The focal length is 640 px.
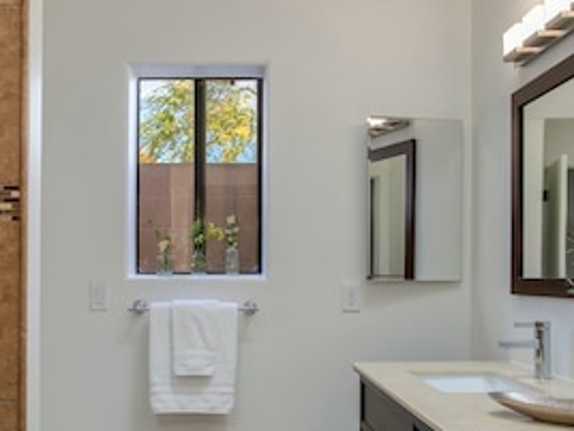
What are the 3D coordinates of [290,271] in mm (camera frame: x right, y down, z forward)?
(0, 228, 2563)

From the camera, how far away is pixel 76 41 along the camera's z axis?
8.27ft

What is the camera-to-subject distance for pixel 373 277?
2.58 meters

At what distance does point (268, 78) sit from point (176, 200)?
0.62 m

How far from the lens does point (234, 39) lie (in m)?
2.61

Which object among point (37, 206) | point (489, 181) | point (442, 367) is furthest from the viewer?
point (489, 181)

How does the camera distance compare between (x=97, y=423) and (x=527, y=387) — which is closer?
(x=527, y=387)

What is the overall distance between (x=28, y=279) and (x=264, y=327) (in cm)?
112

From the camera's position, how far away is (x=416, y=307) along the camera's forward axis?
2620 millimetres

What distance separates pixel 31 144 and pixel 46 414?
1248 millimetres

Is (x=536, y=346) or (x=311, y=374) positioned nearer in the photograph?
(x=536, y=346)

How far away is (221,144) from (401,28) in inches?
33.1

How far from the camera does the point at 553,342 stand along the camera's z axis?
201 centimetres

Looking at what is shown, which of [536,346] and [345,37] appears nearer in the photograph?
[536,346]

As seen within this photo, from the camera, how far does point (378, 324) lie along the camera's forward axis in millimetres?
2598

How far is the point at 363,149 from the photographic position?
264cm

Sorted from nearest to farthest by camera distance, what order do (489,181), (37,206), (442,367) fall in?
(37,206) < (442,367) < (489,181)

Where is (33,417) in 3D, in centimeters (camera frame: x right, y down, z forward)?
(-70, 55, 163)

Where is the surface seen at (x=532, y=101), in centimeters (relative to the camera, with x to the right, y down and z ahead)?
(75, -35, 221)

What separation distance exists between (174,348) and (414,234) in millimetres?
1025

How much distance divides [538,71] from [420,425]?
1.25 meters

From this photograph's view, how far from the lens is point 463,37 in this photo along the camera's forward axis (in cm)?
273

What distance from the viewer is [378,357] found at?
2.58 m
